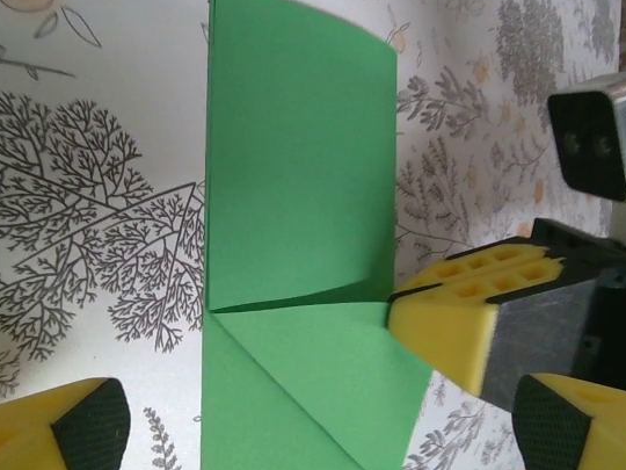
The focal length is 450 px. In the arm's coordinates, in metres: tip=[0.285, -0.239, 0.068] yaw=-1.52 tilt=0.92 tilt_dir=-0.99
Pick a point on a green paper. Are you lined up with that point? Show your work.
Green paper: at (313, 398)
Spot straight below the gripper: (179, 348)
Offset right in the image ~ 0.054 m
Offset up in the image ~ -0.031 m
Image right, in the arm's axes = (cos(yaw), sin(yaw)) = (cos(-1.52), sin(-1.52)) = (0.051, -0.999)
Image up, in the arm's axes = (-sin(yaw), cos(yaw)) = (0.999, 0.051)
Move = offset right * image right + offset up * image up = 0.054 * (0.051, -0.999) + (-0.031) * (0.999, 0.051) = (-0.028, -0.056) m
New position = tip + move = (0.285, -0.239) + (-0.028, -0.056) = (0.257, -0.295) m
Distance to move = sqrt((-0.028)**2 + (-0.056)**2) = 0.063 m
Lined up (within 0.02 m)? 0.063 >= 0.02, so no
